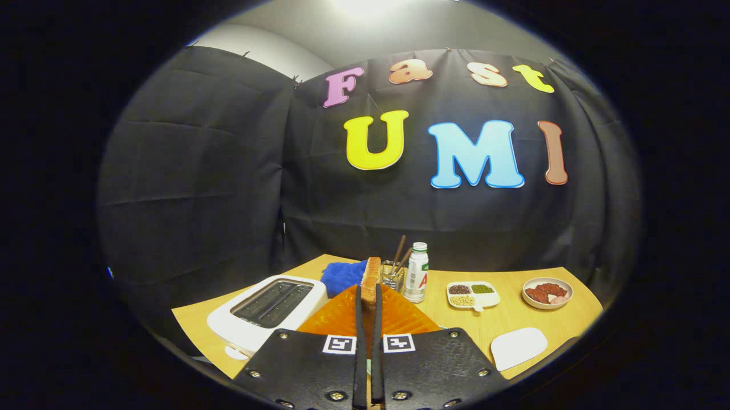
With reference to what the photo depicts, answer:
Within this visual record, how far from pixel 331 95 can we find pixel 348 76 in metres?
0.194

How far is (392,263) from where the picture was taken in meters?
0.587

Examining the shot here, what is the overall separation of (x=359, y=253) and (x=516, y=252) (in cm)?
70.3

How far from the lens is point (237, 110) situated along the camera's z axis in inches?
26.61

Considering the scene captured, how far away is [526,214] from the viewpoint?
0.527m

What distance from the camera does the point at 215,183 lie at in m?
0.669

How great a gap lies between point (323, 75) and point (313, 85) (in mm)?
113

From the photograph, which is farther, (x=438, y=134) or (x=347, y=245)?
(x=347, y=245)

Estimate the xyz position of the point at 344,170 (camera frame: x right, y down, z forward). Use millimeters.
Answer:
(-132, -233, 877)

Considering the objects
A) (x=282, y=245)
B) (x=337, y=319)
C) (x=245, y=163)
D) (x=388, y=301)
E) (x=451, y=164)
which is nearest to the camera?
(x=337, y=319)

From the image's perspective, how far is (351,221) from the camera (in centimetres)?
87.1

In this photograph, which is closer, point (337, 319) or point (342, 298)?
point (337, 319)

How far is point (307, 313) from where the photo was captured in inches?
8.37

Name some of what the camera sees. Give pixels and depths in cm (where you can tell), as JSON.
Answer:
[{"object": "white tray", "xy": [518, 347]}, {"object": "orange tray", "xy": [399, 319]}, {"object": "white toaster", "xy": [267, 308], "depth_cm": 20.4}, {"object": "blue cloth", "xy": [341, 275], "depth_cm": 55.5}, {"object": "white bottle", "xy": [417, 272], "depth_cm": 46.1}]

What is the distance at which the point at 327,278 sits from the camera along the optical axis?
526 millimetres

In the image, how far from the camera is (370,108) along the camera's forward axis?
31.69 inches

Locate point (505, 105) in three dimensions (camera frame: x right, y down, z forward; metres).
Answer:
(0.563, -0.515, 0.495)

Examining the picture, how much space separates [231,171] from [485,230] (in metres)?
1.212
